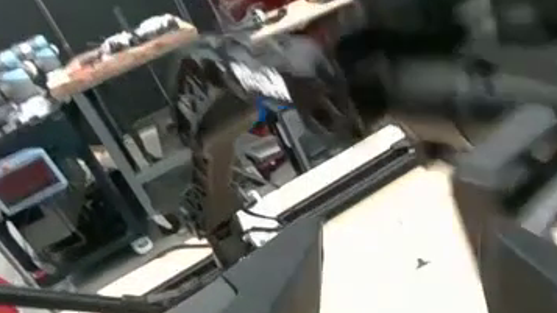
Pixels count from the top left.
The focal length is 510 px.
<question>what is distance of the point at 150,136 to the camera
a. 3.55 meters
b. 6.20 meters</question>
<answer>a. 3.55 meters</answer>
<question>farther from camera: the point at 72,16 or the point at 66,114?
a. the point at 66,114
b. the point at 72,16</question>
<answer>b. the point at 72,16</answer>
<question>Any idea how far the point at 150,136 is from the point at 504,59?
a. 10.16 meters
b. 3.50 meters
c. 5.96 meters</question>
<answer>b. 3.50 meters</answer>
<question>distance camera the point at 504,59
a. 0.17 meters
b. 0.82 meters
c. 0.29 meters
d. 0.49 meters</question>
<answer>a. 0.17 meters</answer>
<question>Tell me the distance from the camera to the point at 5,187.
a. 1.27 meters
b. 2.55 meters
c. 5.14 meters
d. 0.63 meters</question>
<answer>b. 2.55 meters</answer>
